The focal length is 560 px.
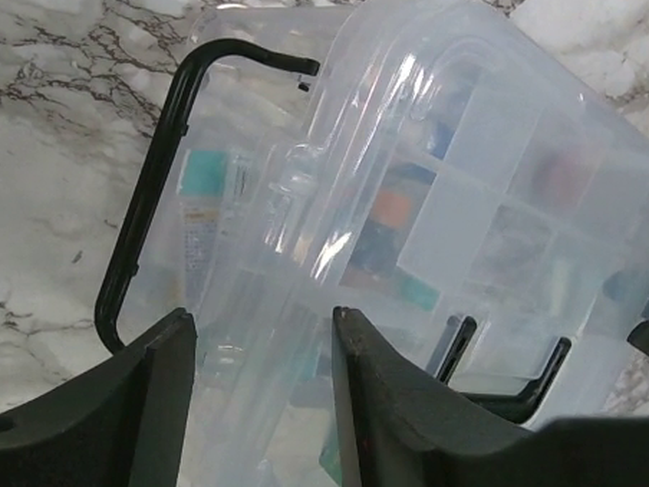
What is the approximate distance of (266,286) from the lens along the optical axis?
14.0 cm

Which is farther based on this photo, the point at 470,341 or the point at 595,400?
the point at 595,400

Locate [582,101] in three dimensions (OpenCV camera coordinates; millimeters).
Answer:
(82, -45, 183)

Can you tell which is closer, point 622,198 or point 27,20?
point 27,20

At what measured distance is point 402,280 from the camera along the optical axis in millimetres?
159

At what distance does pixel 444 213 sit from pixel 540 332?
8.7 centimetres

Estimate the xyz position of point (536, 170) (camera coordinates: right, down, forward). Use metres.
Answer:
(0.065, -0.023, 0.178)

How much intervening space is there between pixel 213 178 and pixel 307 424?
132mm

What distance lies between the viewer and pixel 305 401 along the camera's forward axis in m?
0.153

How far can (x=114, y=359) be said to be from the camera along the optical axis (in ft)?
0.337

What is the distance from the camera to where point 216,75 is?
244mm

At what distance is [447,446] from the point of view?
61mm

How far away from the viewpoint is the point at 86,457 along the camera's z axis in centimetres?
7.1

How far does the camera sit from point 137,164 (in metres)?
0.238

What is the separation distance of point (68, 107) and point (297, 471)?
159 millimetres

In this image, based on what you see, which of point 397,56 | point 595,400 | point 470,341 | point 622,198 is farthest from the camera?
point 595,400

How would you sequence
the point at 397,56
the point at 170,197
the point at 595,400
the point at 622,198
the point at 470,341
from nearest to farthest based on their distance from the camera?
the point at 397,56 → the point at 470,341 → the point at 622,198 → the point at 170,197 → the point at 595,400

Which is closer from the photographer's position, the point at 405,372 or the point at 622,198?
the point at 405,372

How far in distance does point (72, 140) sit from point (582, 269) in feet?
0.676

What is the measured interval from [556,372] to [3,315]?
23.1 cm

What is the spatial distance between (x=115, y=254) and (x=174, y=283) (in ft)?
0.316

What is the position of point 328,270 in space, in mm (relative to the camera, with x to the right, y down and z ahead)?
(1, 7, 140)

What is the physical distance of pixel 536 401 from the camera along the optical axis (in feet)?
0.775
